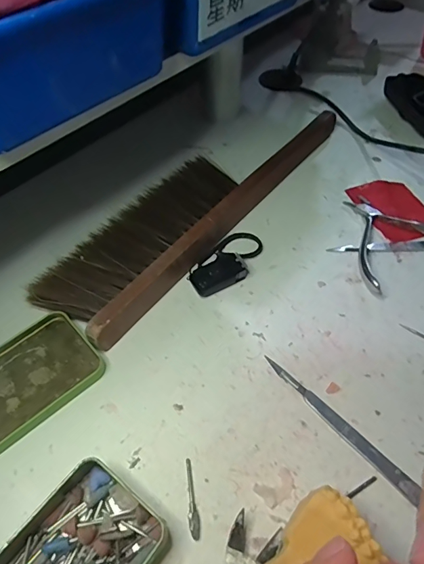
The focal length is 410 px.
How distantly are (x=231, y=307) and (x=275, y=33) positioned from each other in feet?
2.158

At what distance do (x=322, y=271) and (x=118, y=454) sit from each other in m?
0.218

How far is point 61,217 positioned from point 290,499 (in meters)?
0.376

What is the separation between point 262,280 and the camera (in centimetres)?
35.4

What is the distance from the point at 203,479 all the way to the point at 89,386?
10.4 cm

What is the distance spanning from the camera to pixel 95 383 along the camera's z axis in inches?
11.79

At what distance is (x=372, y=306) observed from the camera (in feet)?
1.101

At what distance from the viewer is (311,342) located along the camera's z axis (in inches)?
12.50

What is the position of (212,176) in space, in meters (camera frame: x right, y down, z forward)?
(0.000, -0.105, 0.409)

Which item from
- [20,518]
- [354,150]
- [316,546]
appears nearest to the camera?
[316,546]

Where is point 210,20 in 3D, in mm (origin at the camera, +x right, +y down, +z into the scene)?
(-1, -184, 291)

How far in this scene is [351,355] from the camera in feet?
1.015

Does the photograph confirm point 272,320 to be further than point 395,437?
Yes

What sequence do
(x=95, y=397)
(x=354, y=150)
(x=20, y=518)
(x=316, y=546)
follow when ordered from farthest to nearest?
(x=354, y=150) → (x=95, y=397) → (x=20, y=518) → (x=316, y=546)

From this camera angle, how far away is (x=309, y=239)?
0.382m

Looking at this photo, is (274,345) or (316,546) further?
(274,345)

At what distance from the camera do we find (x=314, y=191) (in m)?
0.426

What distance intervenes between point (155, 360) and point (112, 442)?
0.211 feet

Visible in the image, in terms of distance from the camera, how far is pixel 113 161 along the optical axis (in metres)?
0.478

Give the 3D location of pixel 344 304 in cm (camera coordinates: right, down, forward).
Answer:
(10.8, 1.8, 33.7)

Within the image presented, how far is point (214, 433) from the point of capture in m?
0.276

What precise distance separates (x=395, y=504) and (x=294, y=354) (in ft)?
0.367

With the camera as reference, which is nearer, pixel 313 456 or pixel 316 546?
pixel 316 546
